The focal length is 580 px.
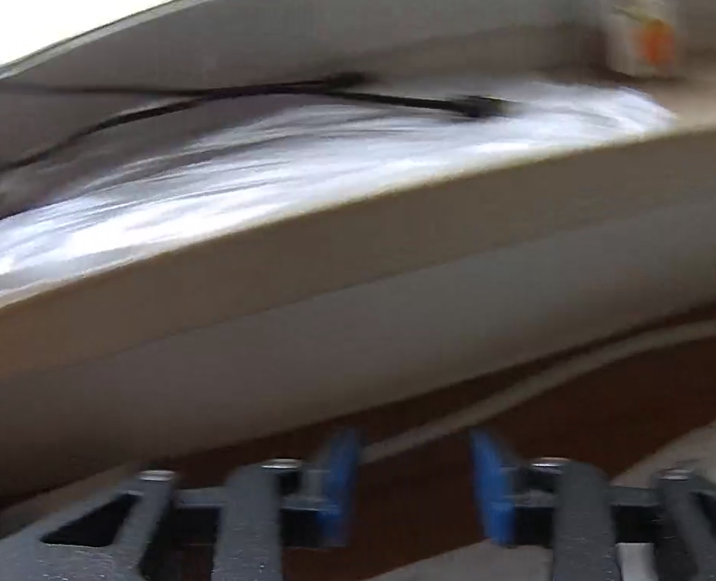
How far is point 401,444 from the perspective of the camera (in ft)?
0.719

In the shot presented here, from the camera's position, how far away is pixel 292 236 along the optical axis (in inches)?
6.68

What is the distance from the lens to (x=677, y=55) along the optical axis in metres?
0.231

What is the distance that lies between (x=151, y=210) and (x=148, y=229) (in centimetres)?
1.1

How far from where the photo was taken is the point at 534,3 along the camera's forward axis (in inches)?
10.56

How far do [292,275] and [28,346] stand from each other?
3.74 inches

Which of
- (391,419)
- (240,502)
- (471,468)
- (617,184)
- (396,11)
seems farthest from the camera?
(396,11)

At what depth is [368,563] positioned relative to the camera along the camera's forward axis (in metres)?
0.178

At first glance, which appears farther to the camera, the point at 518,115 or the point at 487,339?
the point at 487,339

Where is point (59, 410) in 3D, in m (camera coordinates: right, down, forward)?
(-0.122, 0.047, 0.209)

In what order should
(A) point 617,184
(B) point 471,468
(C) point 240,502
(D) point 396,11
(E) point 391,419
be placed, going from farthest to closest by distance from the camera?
(D) point 396,11 → (E) point 391,419 → (B) point 471,468 → (A) point 617,184 → (C) point 240,502

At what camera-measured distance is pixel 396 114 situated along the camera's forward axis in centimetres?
21.0

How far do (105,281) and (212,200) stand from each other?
42 millimetres

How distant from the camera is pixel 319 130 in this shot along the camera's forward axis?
0.683 feet

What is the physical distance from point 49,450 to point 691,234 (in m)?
0.303

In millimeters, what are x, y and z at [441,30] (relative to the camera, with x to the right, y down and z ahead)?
(40, -132, 271)

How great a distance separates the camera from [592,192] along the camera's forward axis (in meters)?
0.178

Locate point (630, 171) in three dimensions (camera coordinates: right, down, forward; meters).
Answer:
(0.091, -0.041, 0.176)

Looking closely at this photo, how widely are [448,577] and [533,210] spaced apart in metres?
0.119

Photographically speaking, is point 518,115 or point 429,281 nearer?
point 518,115

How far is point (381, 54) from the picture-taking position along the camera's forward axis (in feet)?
0.892

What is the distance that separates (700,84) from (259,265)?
0.201 m

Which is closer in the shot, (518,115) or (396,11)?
(518,115)
